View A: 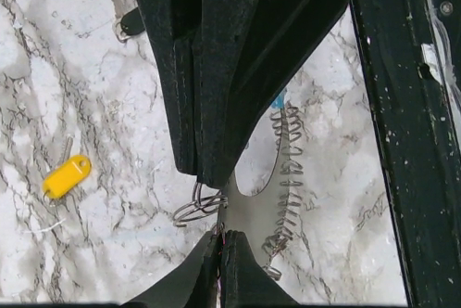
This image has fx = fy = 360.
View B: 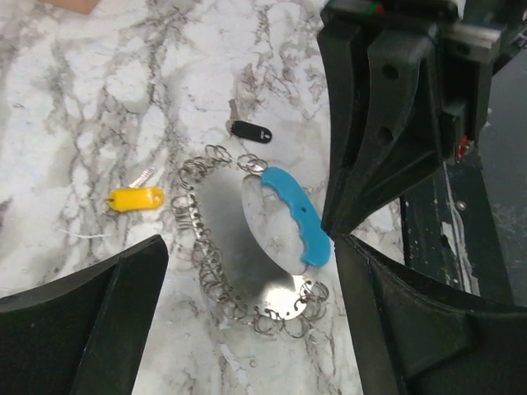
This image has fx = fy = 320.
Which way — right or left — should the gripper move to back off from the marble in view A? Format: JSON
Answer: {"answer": "right"}
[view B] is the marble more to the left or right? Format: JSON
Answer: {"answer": "left"}
